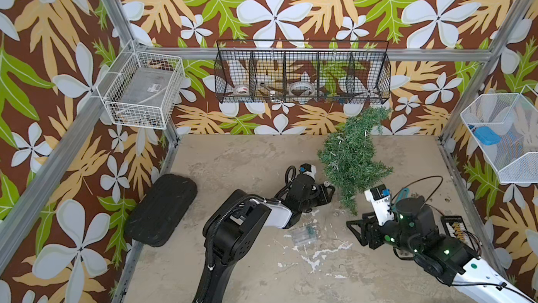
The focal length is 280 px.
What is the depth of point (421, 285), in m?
0.849
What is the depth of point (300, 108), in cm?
116.0
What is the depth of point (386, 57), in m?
0.921
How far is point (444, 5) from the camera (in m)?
0.848
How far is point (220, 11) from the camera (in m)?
0.862
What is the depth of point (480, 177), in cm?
104.1
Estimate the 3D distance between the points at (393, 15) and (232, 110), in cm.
67.8
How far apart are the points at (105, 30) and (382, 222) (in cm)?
94.1
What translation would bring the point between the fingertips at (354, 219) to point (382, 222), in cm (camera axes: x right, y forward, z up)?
4.7, -9.2, 1.0
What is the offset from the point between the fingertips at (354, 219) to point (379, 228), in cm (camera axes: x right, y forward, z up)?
3.9, -9.7, -0.4
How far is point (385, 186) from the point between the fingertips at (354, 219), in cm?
14.2
